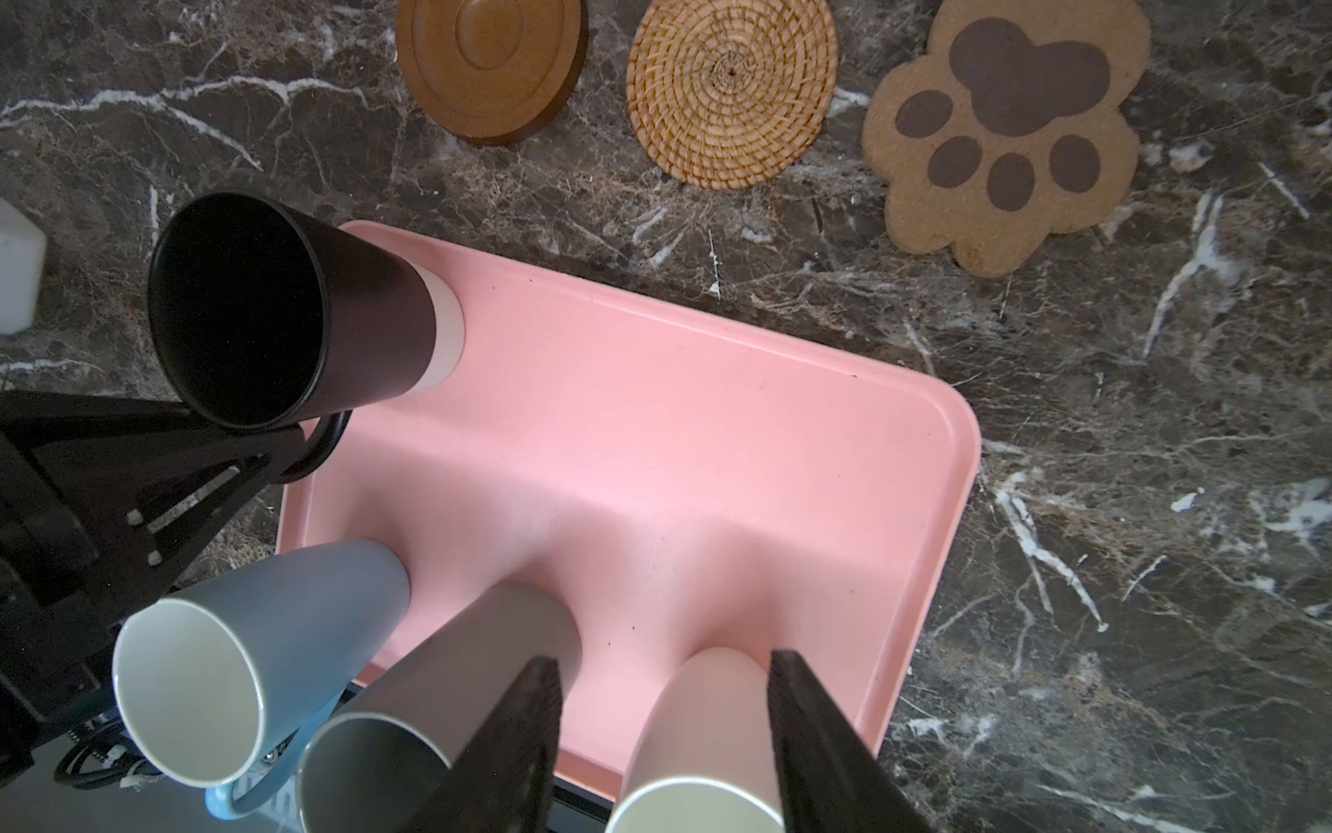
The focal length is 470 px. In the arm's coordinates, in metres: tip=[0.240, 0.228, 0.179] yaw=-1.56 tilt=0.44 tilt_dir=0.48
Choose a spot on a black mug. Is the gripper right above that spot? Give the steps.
Black mug: at (335, 345)
Where the gripper would land: (725, 488)
Offset right in the picture ≈ -0.147 m
Offset up in the picture ≈ 0.069 m
Picture right, in the arm's axes = (cos(yaw), sin(yaw)) = (cos(-1.56), sin(-1.56)) = (0.011, -1.000)
Picture up, in the arm's axes = (-sin(yaw), cos(yaw)) = (1.000, 0.011)
Move = offset right · picture right + offset up · picture up = -0.147 · (0.011, -1.000) + 0.069 · (1.000, 0.011) = (0.067, 0.148) m
Target = tip + move = (0.240, 0.228) + (0.067, 0.148) = (0.307, 0.376) m
Distance to move = √(0.067² + 0.148²) = 0.162 m
Lined up (within 0.02 m)? 0.162 ≥ 0.02, so no
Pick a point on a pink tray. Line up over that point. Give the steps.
Pink tray: at (705, 473)
Where the gripper would land: (725, 488)
Offset right in the picture ≈ -0.011 m
Offset up in the picture ≈ 0.008 m
Picture right, in the arm's axes = (cos(yaw), sin(yaw)) = (cos(-1.56), sin(-1.56)) = (0.011, -1.000)
Picture up, in the arm's axes = (-sin(yaw), cos(yaw)) = (1.000, 0.011)
Move = offset right · picture right + offset up · picture up = -0.011 · (0.011, -1.000) + 0.008 · (1.000, 0.011) = (0.008, 0.011) m
Target = tip + move = (0.240, 0.228) + (0.008, 0.011) = (0.248, 0.239) m
Distance to move = √(0.008² + 0.011²) = 0.014 m
Already lined up (within 0.02 m)? 0.014 < 0.02, so yes
